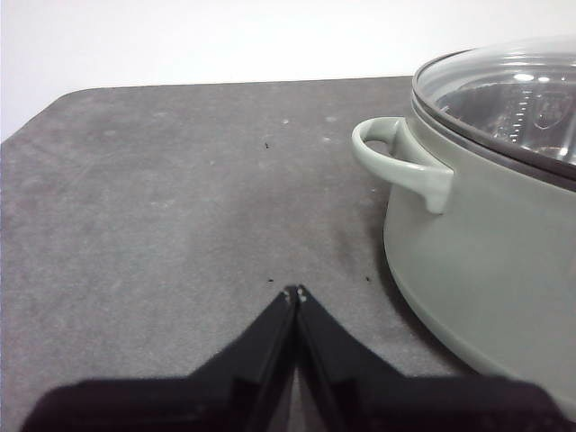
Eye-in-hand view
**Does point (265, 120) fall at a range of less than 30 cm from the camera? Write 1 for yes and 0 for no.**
0

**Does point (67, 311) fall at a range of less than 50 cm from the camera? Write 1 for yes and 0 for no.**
1

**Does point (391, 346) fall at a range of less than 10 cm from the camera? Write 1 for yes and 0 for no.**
0

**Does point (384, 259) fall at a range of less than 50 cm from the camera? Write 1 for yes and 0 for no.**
1

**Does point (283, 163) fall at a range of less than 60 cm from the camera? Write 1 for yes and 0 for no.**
1

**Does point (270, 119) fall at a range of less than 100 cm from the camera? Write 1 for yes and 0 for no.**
1

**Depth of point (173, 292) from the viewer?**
30.1 cm.

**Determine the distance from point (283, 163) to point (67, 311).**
26.6 cm.

